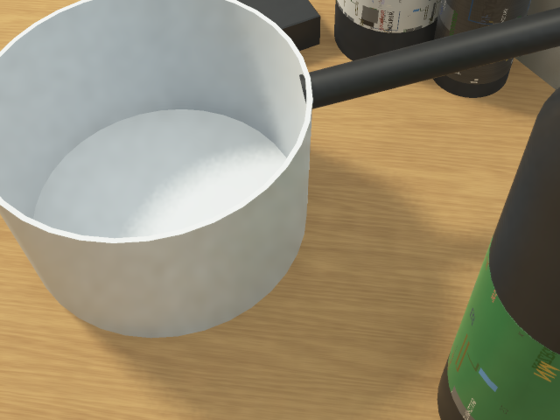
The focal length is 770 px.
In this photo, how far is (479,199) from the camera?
0.54 m

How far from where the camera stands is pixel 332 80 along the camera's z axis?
0.45 metres

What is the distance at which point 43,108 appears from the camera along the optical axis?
522mm

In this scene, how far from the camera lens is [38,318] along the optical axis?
49.2 cm

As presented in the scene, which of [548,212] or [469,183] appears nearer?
[548,212]

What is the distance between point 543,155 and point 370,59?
0.677ft

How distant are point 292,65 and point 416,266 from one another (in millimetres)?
155

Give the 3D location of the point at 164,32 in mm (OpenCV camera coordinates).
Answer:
(-80, -122, 529)

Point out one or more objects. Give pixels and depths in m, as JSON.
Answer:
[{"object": "pot", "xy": [182, 150], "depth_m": 0.566}]

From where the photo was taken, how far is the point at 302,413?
45.2 cm

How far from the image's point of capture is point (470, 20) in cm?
53.6

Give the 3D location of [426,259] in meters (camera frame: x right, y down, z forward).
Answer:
(0.098, 0.033, 0.511)

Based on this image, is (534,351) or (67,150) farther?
(67,150)

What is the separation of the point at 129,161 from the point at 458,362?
28.7 centimetres

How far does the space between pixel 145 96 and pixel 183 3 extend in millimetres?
92

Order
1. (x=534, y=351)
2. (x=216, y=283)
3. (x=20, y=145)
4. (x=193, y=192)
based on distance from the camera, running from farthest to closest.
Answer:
(x=193, y=192) > (x=20, y=145) > (x=216, y=283) > (x=534, y=351)

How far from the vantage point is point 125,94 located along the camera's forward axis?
0.57 meters

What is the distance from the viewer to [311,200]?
0.54m
